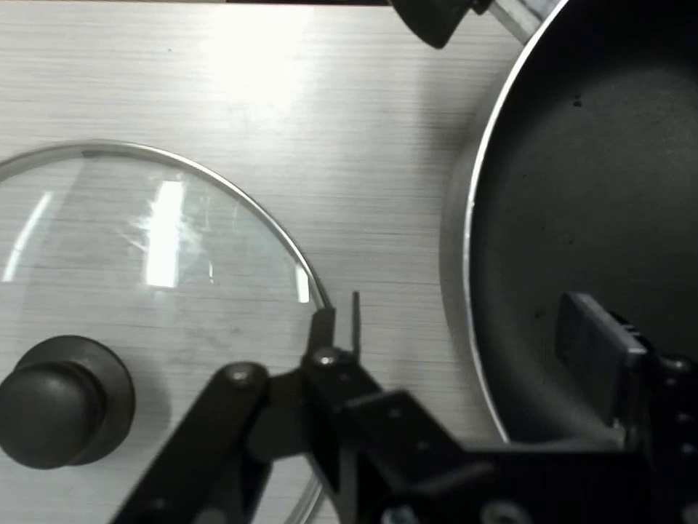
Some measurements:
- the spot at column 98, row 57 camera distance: 10.9 in.
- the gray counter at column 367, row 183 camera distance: 10.6 in.
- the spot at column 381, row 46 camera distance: 10.5 in.
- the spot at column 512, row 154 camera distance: 10.2 in.
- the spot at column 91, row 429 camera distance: 9.2 in.
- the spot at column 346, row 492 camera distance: 4.1 in.
